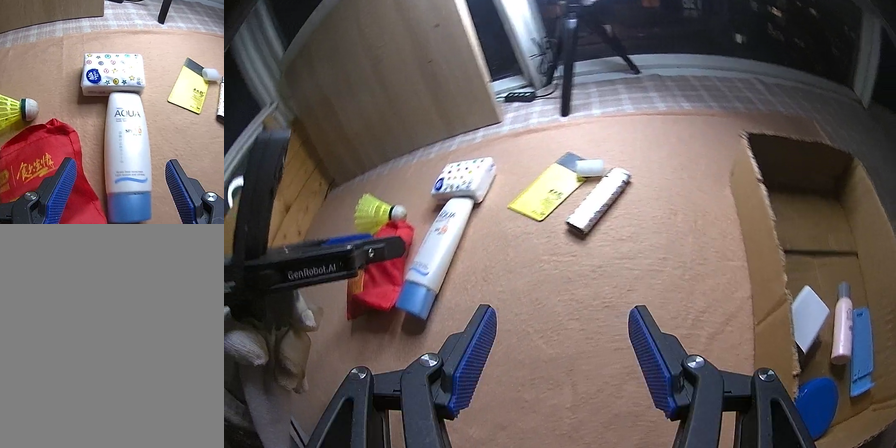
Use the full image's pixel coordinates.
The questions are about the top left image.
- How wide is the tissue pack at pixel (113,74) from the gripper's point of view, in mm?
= 89
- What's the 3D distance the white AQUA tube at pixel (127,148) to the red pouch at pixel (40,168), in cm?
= 10.2
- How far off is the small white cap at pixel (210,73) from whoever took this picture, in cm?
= 27.5
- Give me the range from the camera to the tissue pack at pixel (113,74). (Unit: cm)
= 24.5
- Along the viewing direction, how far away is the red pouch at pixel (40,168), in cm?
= 15.2
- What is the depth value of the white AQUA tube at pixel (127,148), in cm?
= 20.5
